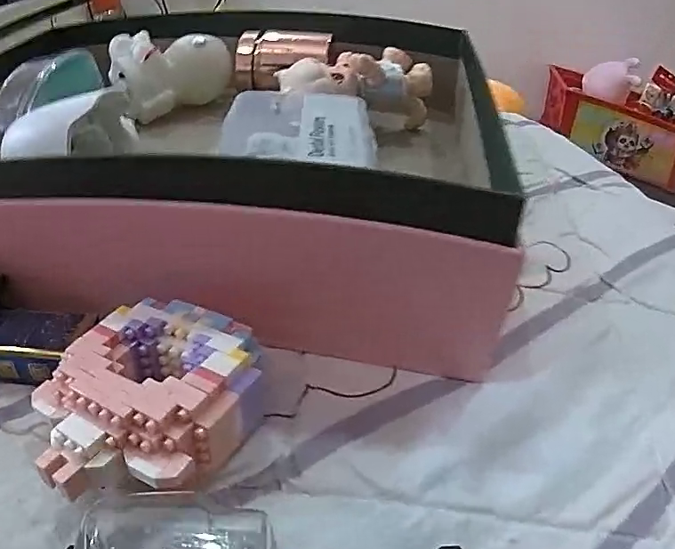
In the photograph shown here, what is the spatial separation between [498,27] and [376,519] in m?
1.31

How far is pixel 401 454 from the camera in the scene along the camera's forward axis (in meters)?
0.13

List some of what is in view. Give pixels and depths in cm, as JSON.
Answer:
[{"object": "pink brick model", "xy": [155, 394], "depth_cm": 11.4}, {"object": "red toy box", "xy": [626, 118], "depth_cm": 102.8}]

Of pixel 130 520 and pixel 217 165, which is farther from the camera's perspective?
pixel 217 165

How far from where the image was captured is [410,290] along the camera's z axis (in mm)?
140

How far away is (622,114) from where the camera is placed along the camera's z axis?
1.03 m

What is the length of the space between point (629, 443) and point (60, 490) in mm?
153

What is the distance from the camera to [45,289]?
0.16m

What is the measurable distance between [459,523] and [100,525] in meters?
0.08

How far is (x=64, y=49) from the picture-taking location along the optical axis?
336 mm

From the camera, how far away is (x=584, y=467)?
0.429ft

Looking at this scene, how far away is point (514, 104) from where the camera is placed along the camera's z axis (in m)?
1.03

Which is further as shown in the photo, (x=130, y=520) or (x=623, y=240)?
(x=623, y=240)

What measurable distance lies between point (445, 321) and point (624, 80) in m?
1.16

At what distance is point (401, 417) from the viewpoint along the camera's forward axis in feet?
0.46

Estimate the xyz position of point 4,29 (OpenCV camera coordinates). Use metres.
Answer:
(-0.642, -0.560, 0.909)

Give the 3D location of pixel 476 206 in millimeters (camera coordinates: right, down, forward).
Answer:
(33, -17, 127)

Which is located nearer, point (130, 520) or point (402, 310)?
point (130, 520)
